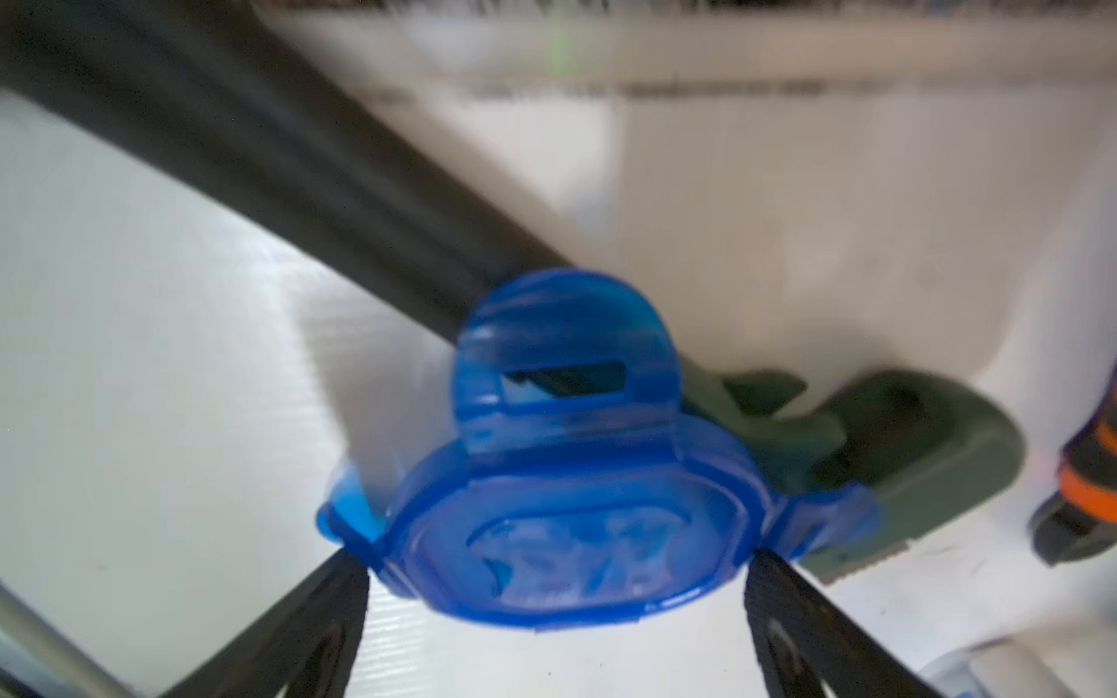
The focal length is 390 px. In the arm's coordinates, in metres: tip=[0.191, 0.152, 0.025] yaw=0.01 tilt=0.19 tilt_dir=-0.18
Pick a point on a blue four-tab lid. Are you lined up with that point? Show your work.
Blue four-tab lid: at (562, 542)
Where the gripper would land: (557, 568)
Offset right in the image ≈ -0.001 m
Offset up in the image ≈ 0.017 m
Image right, in the arm's axes = (cos(yaw), sin(yaw)) = (cos(0.01), sin(0.01)) = (1.000, 0.010)
Image up, in the arm's axes = (-sin(yaw), cos(yaw)) = (-0.010, 1.000)
Move = offset right × image right + offset up × image up = -0.001 × (1.000, 0.010) + 0.017 × (-0.010, 1.000) = (-0.001, 0.017) m
Goal = tip + move = (0.191, 0.152) + (-0.001, 0.017) = (0.190, 0.169) m
Length of the move = √((-0.001)² + 0.017²) = 0.017 m
Lined up (within 0.02 m)? 0.017 < 0.02, so yes
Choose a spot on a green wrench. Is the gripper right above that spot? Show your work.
Green wrench: at (905, 472)
Where the gripper would land: (557, 568)
Offset right in the image ≈ 0.075 m
Offset up in the image ≈ 0.027 m
Image right, in the arm's axes = (cos(yaw), sin(yaw)) = (cos(0.01), sin(0.01)) = (1.000, 0.010)
Image up, in the arm's axes = (-sin(yaw), cos(yaw)) = (-0.010, 1.000)
Move = offset right × image right + offset up × image up = 0.075 × (1.000, 0.010) + 0.027 × (-0.010, 1.000) = (0.075, 0.028) m
Goal = tip + move = (0.191, 0.152) + (0.075, 0.028) = (0.266, 0.180) m
Length of the move = √(0.075² + 0.028²) = 0.080 m
Lined up (within 0.02 m)? 0.080 ≥ 0.02, so no
